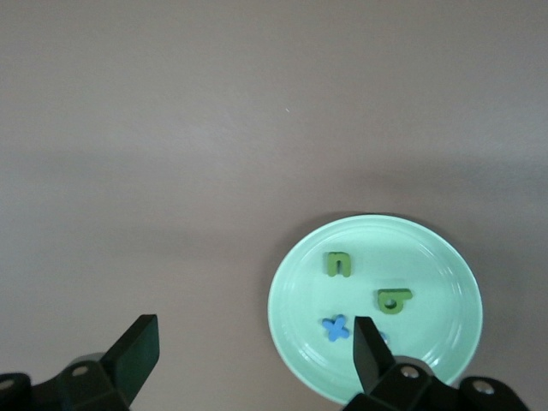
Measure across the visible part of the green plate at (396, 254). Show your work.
Real span ≈ 19.6 cm
Edge pixels: (270, 324), (476, 285)
Span in pixels = √((476 − 270)² + (324 − 285)²) = 210 px
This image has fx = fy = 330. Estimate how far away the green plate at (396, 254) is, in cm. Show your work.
Distance = focal length × real span ÷ span in pixels = 330 × 19.6 ÷ 210 = 30.8 cm
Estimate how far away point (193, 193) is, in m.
0.357
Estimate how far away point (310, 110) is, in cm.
32.3
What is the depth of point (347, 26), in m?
0.305
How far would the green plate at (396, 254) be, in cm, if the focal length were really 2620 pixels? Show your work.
Distance = focal length × real span ÷ span in pixels = 2620 × 19.6 ÷ 210 = 244.5 cm
